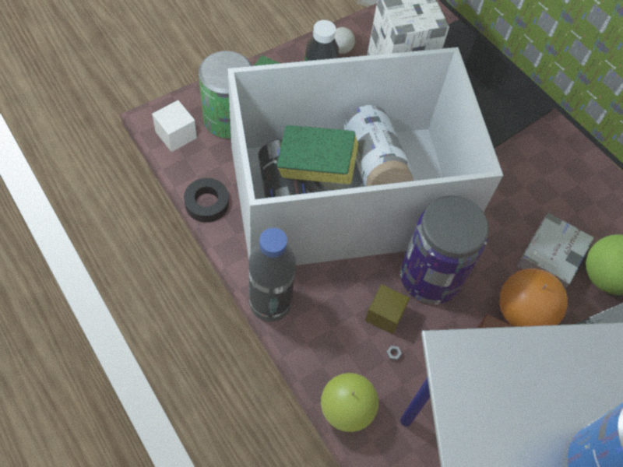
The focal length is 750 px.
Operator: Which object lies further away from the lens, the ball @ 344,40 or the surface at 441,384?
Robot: the ball @ 344,40
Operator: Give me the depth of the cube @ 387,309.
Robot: approximately 928 millimeters
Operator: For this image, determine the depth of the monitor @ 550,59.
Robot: approximately 996 millimeters
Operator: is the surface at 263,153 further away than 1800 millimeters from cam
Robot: no
